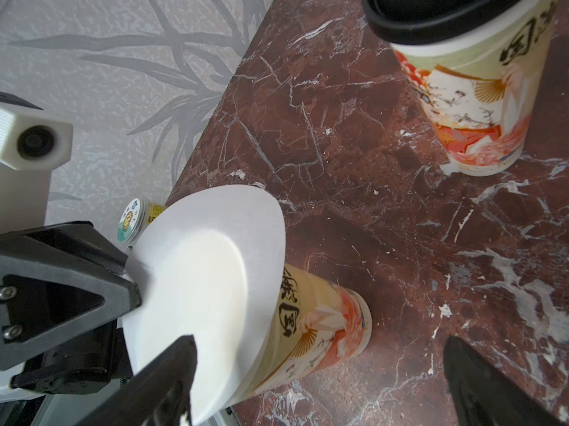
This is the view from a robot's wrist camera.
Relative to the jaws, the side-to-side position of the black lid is 4.2cm right.
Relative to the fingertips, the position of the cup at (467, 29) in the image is higher.
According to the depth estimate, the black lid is 10.6cm from the camera.
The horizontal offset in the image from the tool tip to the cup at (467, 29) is 5.9cm right.
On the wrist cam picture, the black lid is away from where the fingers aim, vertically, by 10.8cm up.
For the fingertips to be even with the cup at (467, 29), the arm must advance 5.7cm.
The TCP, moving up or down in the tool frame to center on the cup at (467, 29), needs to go 10.0cm up.
